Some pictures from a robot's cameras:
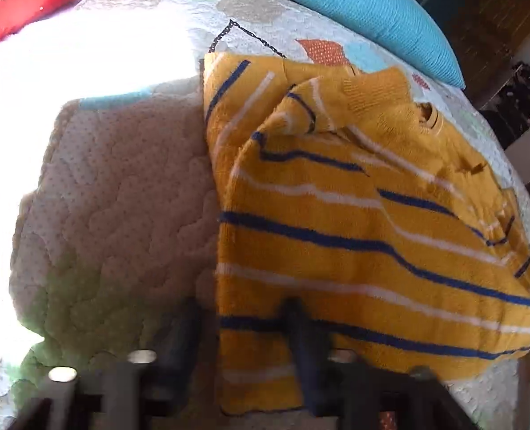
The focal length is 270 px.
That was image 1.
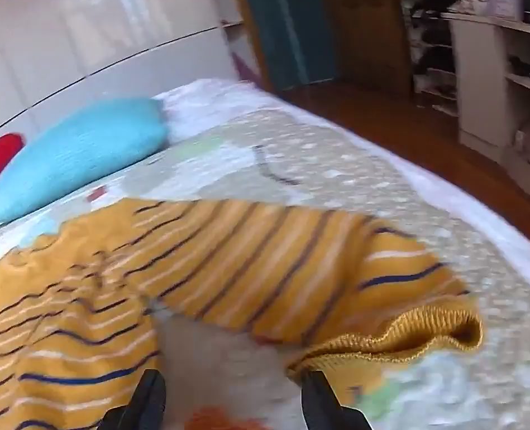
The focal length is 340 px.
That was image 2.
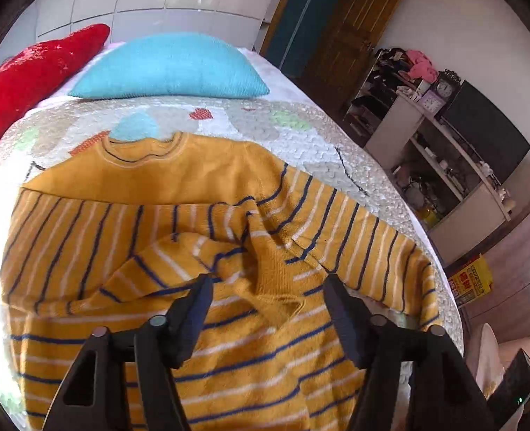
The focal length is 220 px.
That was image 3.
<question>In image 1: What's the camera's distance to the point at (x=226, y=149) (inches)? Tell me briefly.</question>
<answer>Maybe 5.6 in.</answer>
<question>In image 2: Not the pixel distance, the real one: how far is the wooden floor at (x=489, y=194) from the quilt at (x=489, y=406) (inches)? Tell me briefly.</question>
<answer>50.8 in</answer>
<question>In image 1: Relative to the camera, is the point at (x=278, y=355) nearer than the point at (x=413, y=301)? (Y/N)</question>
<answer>Y.</answer>
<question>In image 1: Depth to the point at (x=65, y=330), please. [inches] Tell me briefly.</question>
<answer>The point at (x=65, y=330) sits about 3.4 in away.</answer>
